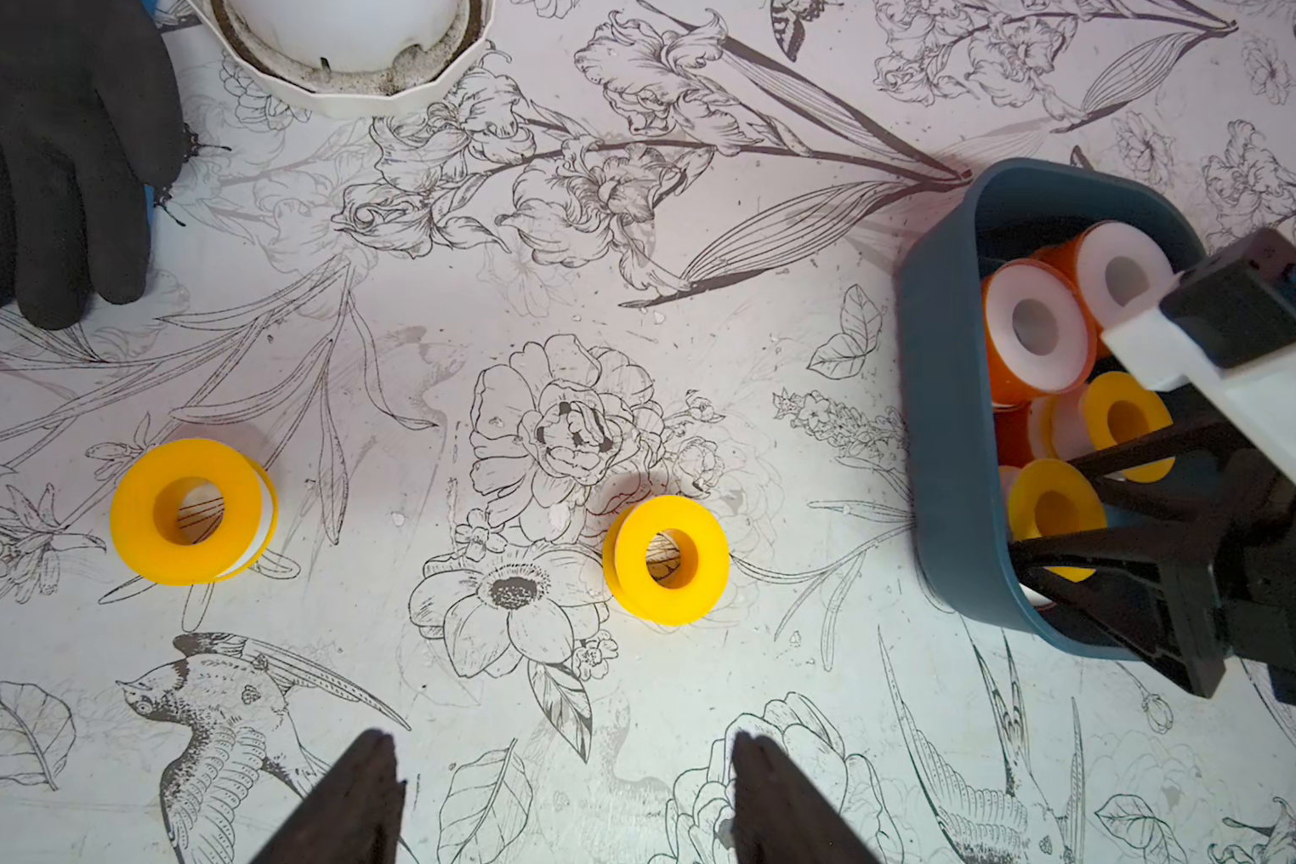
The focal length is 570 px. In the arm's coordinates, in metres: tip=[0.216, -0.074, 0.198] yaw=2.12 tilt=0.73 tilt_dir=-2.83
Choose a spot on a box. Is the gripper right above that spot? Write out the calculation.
Box: pixel (947, 402)
Spot straight below the gripper: (491, 648)
Gap right in the picture ≈ 0.233 m
Gap up in the picture ≈ 0.116 m
Picture right, in the arm's axes = (cos(yaw), sin(yaw)) = (cos(2.12), sin(2.12)) = (-0.522, 0.853)
Picture up, in the arm's axes = (-sin(yaw), cos(yaw)) = (-0.853, -0.522)
Move = gap right × picture right + gap up × picture up = 0.233 × (-0.522, 0.853) + 0.116 × (-0.853, -0.522) = (-0.221, 0.138) m
New position = tip + move = (0.216, -0.074) + (-0.221, 0.138) = (-0.005, 0.064) m
Distance to move = √((-0.221)² + 0.138²) = 0.261 m
Lined up (within 0.02 m)? 0.261 ≥ 0.02, so no
